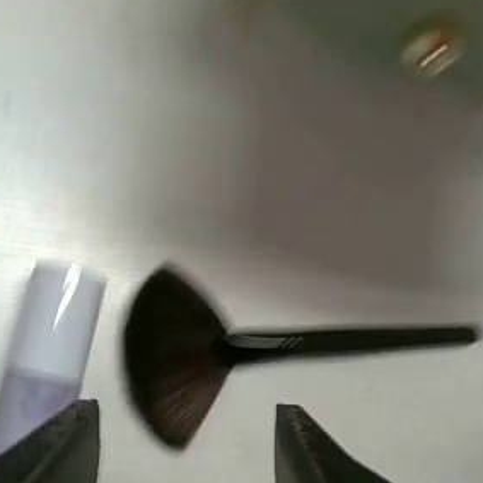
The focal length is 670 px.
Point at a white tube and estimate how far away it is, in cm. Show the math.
Position in the image: (46, 355)
Opposite edges: (6, 355), (82, 373)
Apparent span = √((82 - 6)² + (373 - 355)²) = 78 px
Physical span ≈ 3.1 cm
Depth = focal length · physical span / apparent span = 670 · 3.1 / 78 = 26.6 cm
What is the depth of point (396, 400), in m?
0.341
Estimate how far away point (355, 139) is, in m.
0.342
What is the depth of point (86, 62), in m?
0.301
